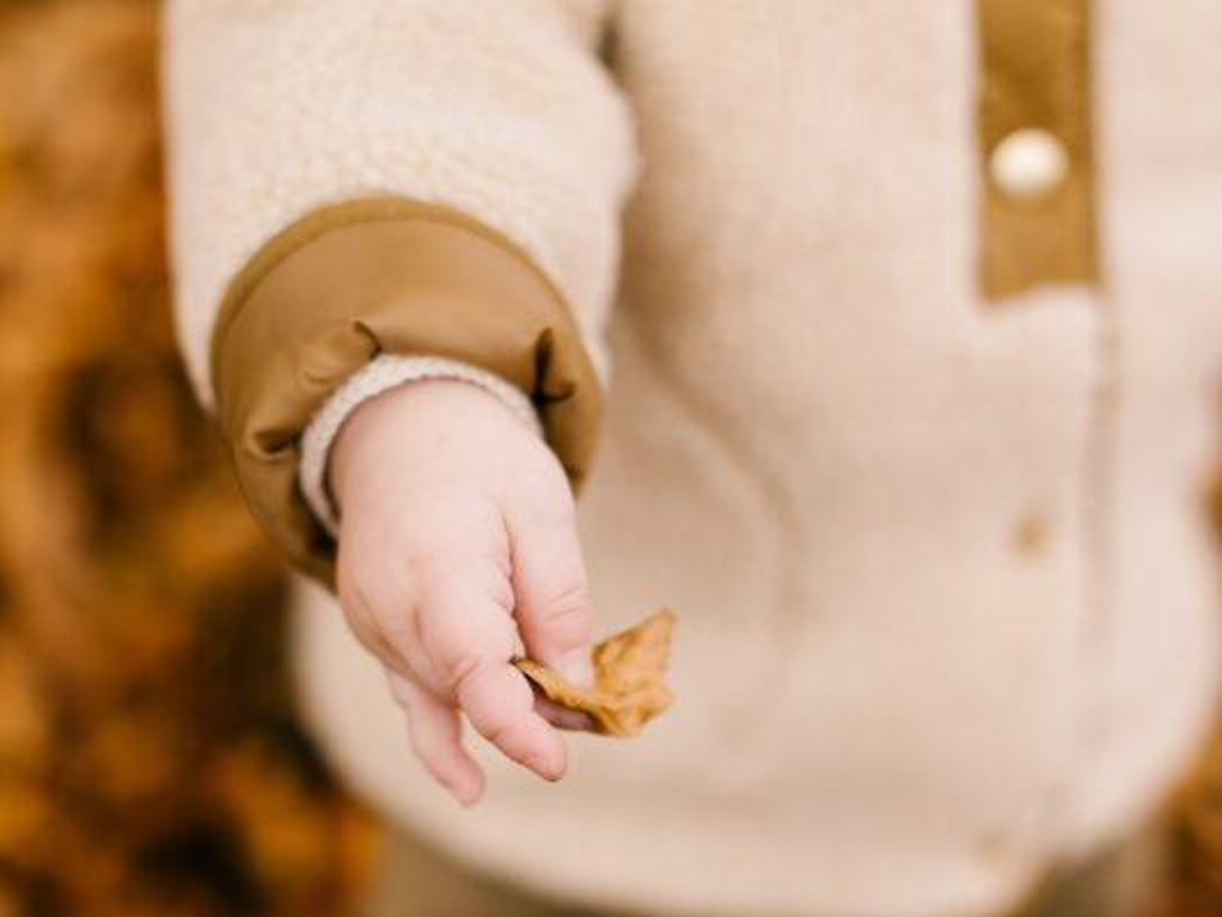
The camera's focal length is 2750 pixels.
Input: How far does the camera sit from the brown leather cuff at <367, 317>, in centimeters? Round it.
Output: 59 cm
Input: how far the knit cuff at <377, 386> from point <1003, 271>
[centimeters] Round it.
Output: 21 cm
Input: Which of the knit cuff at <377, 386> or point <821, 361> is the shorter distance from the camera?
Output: The knit cuff at <377, 386>
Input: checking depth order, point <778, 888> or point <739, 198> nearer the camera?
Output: Point <739, 198>
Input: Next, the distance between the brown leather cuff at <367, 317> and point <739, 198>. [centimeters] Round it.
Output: 14 cm
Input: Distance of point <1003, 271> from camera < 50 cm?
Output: No
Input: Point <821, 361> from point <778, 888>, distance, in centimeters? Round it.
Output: 21 cm
